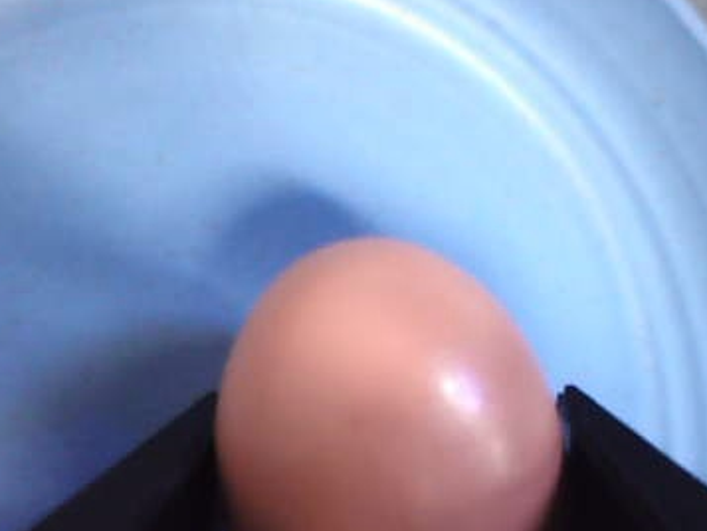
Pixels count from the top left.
(1) At what distance from the camera does point x=484, y=296 appear?
Solution: Point x=484, y=296 sits about 10.7 centimeters away.
(2) Which is more close to camera, point x=343, y=514 or point x=98, y=466?
Solution: I'd say point x=343, y=514.
(3) Camera-to-point x=688, y=250 range?
Solution: 16.2 centimeters or so.
(4) Is point x=242, y=246 at less than 23 centimeters from the camera?
Solution: yes
(5) How far back from the lens is point x=165, y=28?
Solution: That's 14.5 centimeters.
